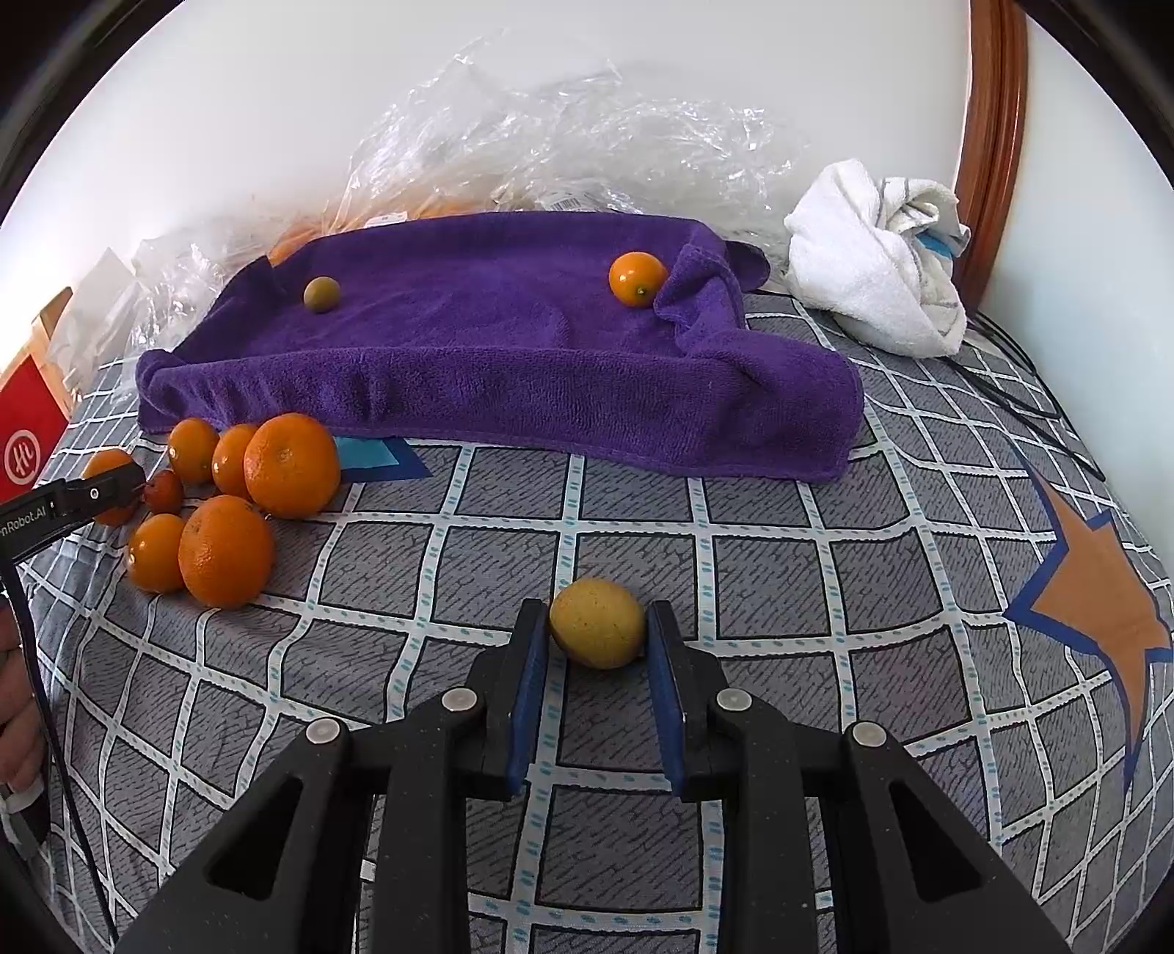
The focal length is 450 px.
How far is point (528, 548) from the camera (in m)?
0.140
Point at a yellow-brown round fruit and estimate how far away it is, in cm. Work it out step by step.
Pixel: (596, 621)
Edges: (587, 665), (608, 581)
Size in pixels = √((608 - 587)² + (665 - 581)²) = 87 px
Real size ≈ 2.2 cm
Depth = focal length × real size / size in pixels = 450 × 2.2 / 87 = 11.4 cm
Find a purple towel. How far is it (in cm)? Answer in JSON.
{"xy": [491, 329], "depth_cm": 22.2}
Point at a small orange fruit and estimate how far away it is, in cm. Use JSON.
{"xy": [291, 455], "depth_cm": 13.4}
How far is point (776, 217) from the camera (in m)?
0.328
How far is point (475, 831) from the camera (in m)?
0.084
